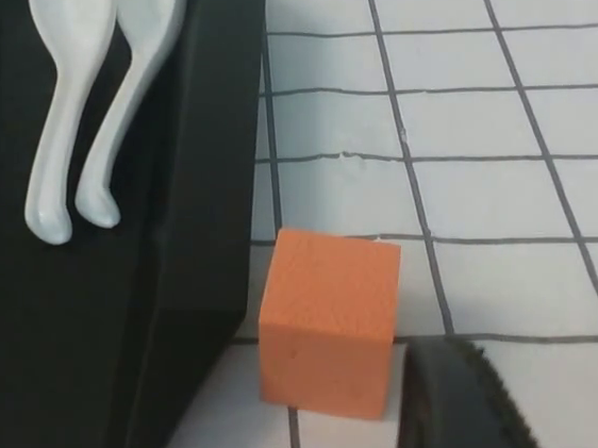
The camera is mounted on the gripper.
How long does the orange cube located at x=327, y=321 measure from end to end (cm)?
close to 5.4 cm
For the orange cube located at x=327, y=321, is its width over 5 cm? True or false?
False
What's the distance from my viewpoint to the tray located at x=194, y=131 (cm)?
35.5 cm, roughly.
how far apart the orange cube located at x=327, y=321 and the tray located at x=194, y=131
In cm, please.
~10.8 cm
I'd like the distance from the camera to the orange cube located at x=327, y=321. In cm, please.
I'd say 27.1 cm.
